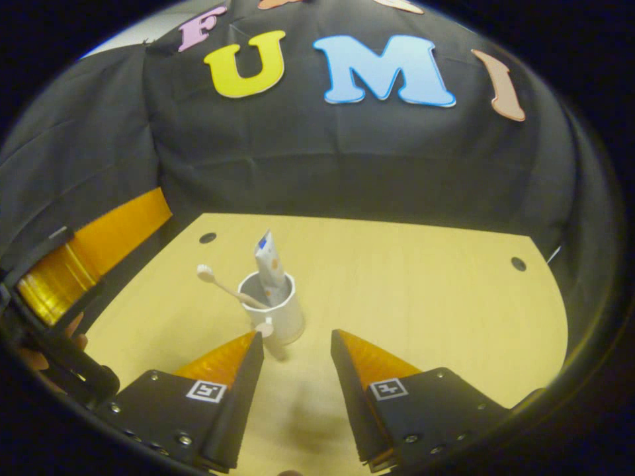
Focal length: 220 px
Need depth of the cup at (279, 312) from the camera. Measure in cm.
23.8 centimeters.
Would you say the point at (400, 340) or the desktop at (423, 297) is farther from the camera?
The desktop at (423, 297).
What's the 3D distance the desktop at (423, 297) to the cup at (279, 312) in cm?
26.4 centimeters.
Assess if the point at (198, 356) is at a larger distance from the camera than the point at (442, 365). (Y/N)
Y.
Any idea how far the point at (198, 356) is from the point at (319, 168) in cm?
62.3 centimeters.
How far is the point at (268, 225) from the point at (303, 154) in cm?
27.1 centimeters.
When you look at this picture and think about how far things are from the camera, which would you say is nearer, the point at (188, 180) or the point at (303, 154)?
The point at (303, 154).
